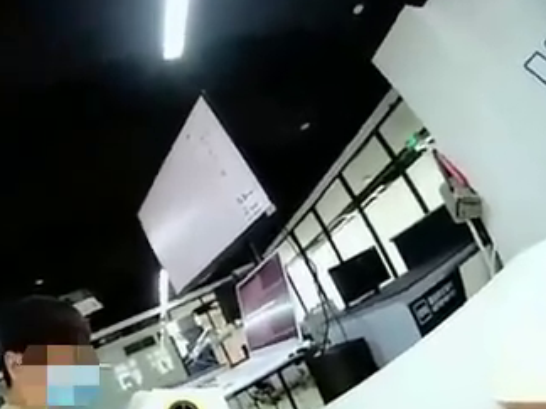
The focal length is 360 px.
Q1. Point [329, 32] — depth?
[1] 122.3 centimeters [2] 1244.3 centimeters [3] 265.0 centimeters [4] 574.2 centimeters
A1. 3

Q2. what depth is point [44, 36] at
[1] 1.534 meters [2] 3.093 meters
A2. 1

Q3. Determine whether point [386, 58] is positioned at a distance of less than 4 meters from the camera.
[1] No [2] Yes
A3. 2

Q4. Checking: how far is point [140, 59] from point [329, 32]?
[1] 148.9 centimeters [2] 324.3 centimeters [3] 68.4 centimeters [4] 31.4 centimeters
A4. 1

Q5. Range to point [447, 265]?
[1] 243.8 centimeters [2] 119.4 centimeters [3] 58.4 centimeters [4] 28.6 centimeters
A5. 1

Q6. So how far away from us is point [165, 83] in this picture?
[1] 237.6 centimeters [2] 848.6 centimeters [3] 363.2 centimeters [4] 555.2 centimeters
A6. 1

